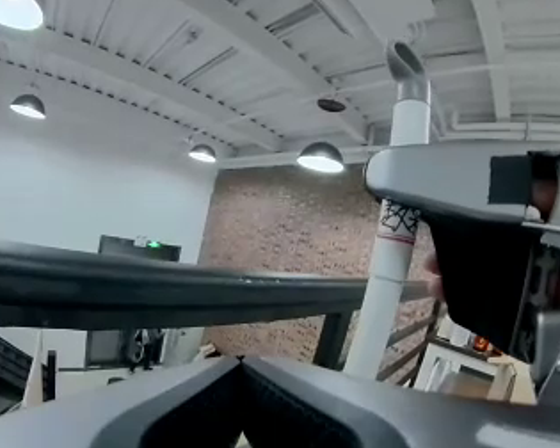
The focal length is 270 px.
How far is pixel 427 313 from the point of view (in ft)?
10.069

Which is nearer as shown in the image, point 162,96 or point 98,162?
point 162,96

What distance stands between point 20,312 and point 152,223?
5667 mm

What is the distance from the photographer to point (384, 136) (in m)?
3.899

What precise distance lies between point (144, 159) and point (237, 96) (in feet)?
8.020

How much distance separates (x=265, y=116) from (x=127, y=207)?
3.221m

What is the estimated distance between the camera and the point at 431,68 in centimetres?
229.5

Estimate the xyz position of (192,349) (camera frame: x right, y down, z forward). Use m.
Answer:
(-1.844, 2.764, 5.301)

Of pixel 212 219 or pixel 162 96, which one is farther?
pixel 212 219

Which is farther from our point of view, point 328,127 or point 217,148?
point 217,148

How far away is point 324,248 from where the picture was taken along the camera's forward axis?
13.667ft

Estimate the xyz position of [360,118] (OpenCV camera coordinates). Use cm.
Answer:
(116.4, -150.2, 371.0)

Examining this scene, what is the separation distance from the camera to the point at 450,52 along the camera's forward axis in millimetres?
2110

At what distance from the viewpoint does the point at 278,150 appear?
533.2 cm

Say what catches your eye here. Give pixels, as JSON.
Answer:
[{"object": "handle", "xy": [400, 235]}]

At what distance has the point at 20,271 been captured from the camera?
0.548 feet

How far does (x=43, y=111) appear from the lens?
2561 millimetres

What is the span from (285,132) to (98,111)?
3.602 meters
